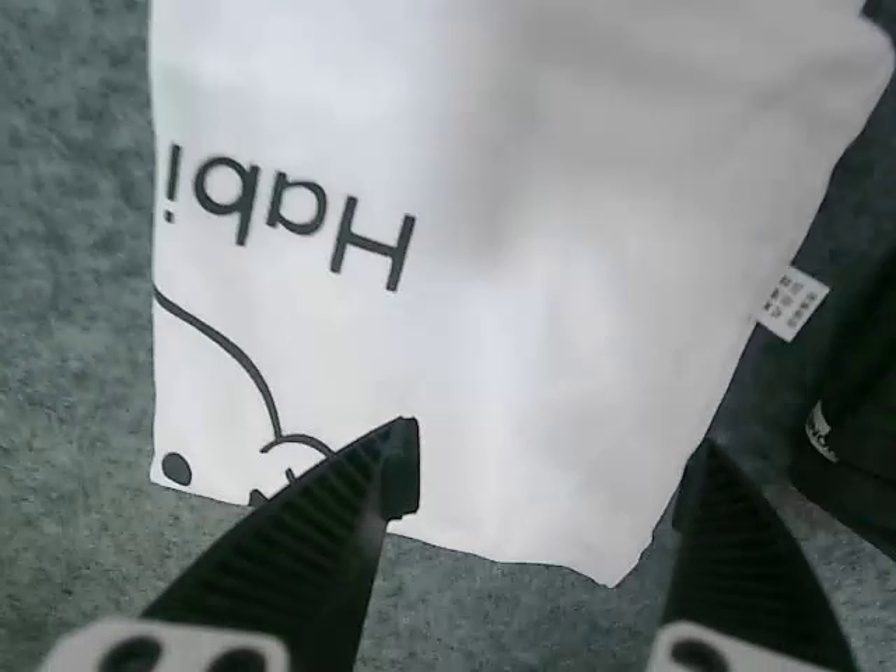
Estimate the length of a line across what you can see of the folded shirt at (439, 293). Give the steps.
True span ≈ 16.8 cm
Edge pixels: (158, 293), (769, 293)
Span in pixels = 769 - 158 = 611 px
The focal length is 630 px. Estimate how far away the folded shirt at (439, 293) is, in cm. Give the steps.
Depth = focal length · true span / span in pixels = 630 · 16.8 / 611 = 17.3 cm
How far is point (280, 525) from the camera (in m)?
0.10
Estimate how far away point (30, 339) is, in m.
0.18
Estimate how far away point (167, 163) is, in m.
0.16
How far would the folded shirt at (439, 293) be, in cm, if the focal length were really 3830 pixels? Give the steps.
Depth = focal length · true span / span in pixels = 3830 · 16.8 / 611 = 105.3 cm
